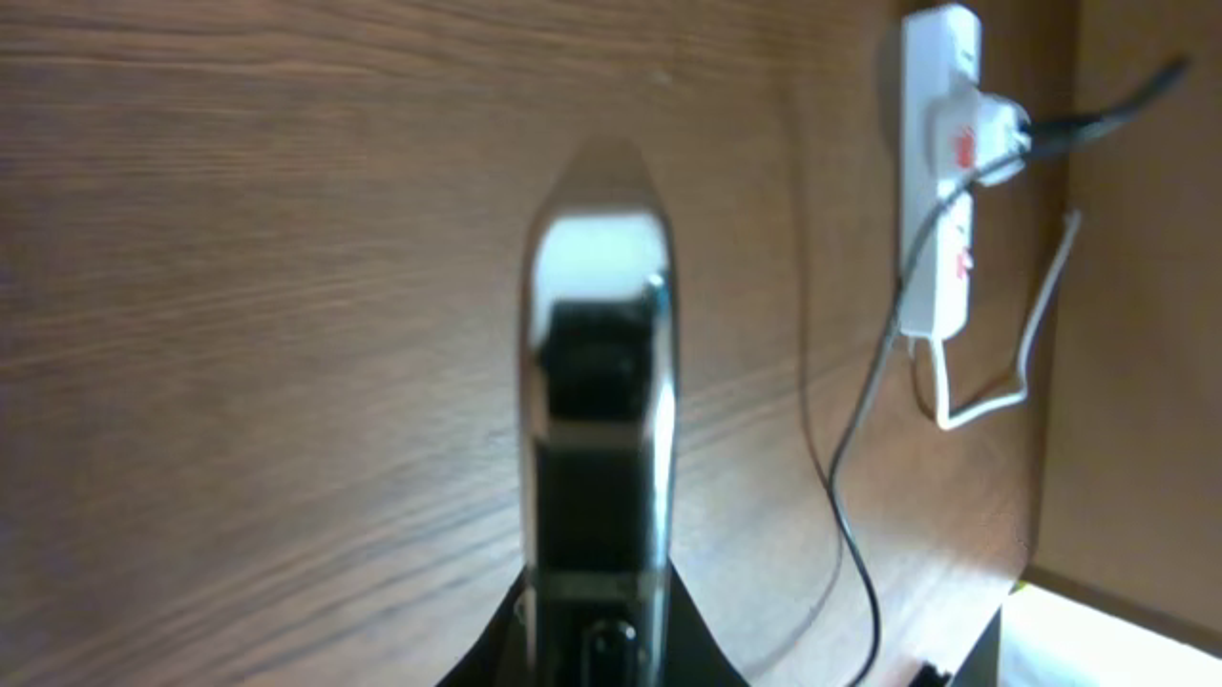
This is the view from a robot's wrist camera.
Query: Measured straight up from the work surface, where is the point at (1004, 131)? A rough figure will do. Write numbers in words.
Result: Fifty-nine millimetres
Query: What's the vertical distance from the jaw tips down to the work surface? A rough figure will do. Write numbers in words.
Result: One hundred seventeen millimetres
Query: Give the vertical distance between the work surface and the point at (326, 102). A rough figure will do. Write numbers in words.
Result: Zero millimetres
